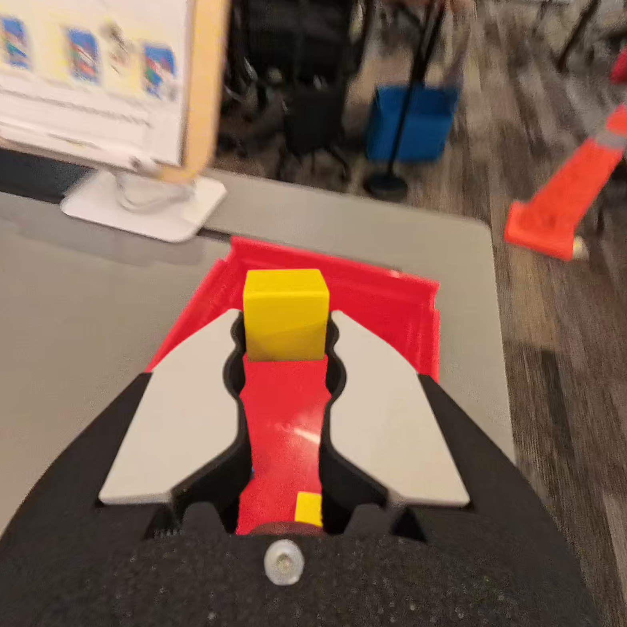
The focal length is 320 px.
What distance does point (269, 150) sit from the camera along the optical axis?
2036 millimetres

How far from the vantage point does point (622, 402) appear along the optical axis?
1.179 m

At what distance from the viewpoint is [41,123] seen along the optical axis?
373 mm

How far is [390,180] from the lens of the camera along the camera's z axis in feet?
6.018

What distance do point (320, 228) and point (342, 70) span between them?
1261 mm

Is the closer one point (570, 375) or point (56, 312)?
point (56, 312)

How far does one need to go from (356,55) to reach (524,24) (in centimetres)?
416.9

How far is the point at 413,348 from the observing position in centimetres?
31.6

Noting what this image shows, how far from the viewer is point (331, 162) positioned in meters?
1.998

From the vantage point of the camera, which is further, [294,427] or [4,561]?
[294,427]

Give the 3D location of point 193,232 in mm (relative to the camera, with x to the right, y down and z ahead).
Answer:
(-185, -119, 489)

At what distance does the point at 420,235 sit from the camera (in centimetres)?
53.7

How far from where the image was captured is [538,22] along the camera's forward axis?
13.725 ft

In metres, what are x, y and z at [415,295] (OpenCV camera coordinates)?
(0.099, -0.015, 0.333)

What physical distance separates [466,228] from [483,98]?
9.533 feet

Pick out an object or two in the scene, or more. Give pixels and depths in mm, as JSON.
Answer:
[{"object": "red bin", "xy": [382, 300], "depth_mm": 347}]

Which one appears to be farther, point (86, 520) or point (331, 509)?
point (331, 509)

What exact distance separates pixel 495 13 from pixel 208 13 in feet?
19.291
